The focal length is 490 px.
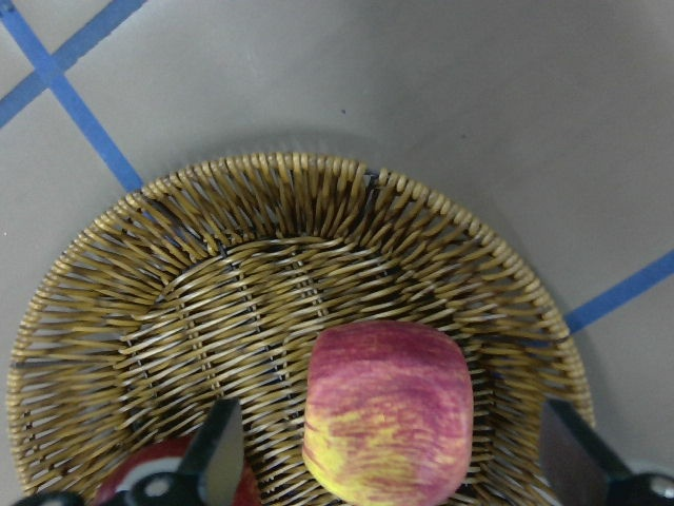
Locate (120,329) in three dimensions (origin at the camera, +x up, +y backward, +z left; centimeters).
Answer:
(-3.6, -22.5, 10.2)

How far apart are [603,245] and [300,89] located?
154mm

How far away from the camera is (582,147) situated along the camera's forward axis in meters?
0.21

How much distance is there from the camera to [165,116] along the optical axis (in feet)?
0.72

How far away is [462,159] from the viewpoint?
21.8 cm

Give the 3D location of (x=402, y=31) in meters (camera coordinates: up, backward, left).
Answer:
(0.096, -0.211, -0.026)

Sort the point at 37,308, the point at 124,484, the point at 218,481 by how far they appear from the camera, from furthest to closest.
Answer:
the point at 37,308 > the point at 124,484 > the point at 218,481

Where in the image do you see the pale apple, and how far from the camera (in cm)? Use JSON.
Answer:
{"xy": [388, 411], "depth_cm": 16.2}

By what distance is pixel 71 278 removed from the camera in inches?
8.36

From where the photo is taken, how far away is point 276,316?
223 millimetres

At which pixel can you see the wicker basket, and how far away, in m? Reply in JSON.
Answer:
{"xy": [211, 275], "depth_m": 0.220}

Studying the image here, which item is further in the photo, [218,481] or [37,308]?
[37,308]

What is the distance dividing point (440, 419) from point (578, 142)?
0.448 ft

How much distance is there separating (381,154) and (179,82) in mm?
96

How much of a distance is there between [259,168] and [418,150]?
7.1cm

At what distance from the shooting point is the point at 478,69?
0.695 ft

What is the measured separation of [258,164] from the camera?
0.20 m

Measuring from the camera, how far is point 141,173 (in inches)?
8.87

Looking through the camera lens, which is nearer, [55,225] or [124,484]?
[124,484]
